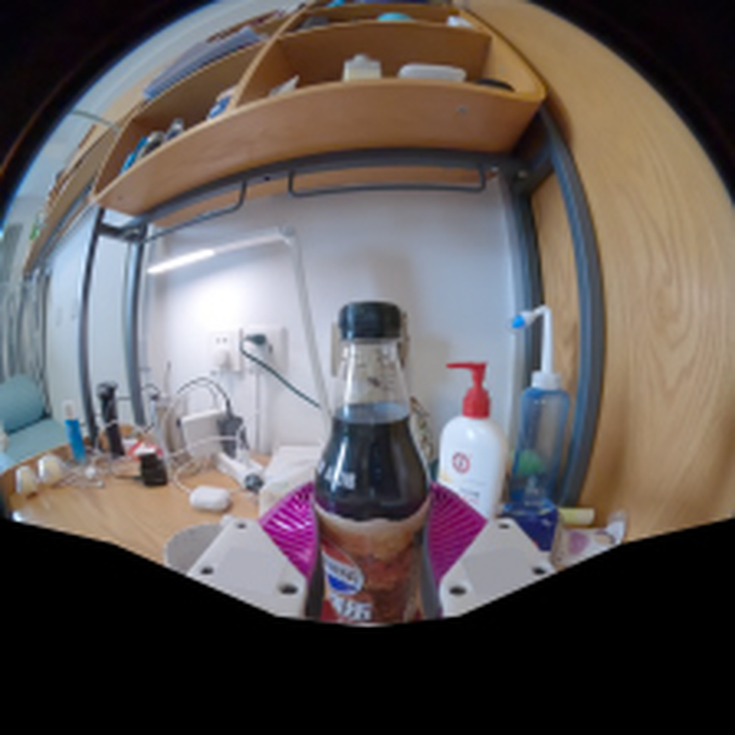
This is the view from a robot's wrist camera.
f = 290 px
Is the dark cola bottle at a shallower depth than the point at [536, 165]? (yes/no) Yes
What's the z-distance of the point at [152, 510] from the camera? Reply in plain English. 27.2 centimetres from the camera.
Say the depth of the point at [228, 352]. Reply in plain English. It's 52.3 centimetres away.
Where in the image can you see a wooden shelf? [329, 132]
